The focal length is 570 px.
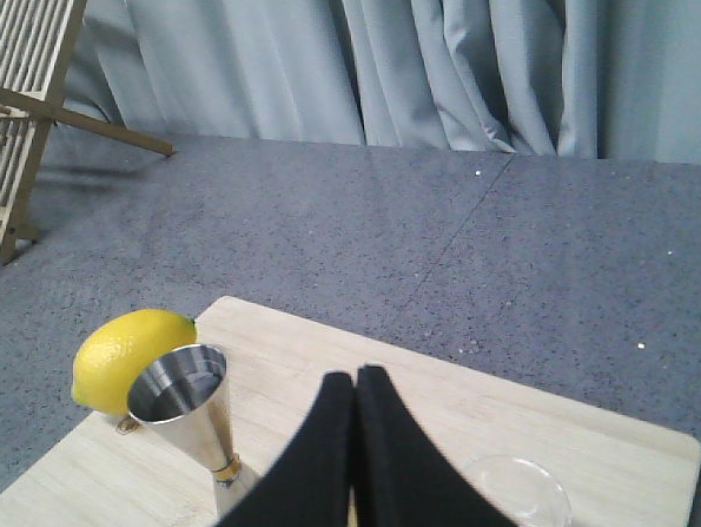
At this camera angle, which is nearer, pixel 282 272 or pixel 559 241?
pixel 559 241

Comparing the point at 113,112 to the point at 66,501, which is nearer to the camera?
the point at 66,501

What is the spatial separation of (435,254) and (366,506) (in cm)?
45.1

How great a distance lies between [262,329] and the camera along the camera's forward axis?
46.8 centimetres

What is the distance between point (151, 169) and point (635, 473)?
74.6cm

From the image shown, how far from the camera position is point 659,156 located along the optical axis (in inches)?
23.30

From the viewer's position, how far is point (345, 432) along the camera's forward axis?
8.8 cm

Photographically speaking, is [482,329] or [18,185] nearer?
[482,329]

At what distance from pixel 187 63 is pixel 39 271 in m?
0.36

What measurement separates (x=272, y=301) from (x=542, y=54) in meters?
0.35

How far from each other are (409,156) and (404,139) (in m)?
0.03

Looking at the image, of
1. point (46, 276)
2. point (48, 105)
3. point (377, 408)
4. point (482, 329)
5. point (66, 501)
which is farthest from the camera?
point (48, 105)

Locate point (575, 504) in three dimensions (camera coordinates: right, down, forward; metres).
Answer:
(0.115, 0.122, 0.297)

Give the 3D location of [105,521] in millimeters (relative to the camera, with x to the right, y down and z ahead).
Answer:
(-147, 155, 355)

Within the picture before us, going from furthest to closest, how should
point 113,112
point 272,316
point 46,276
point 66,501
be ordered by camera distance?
1. point 113,112
2. point 46,276
3. point 272,316
4. point 66,501

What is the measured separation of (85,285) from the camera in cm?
62.3

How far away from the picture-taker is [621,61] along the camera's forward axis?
0.56 m

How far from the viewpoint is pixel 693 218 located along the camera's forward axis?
19.18 inches

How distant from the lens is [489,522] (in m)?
0.07

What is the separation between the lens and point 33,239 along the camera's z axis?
74.2cm

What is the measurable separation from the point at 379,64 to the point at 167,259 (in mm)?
322

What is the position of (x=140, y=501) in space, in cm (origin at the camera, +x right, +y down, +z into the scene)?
(-12.9, 14.6, 36.1)

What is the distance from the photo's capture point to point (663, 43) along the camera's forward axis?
534 mm
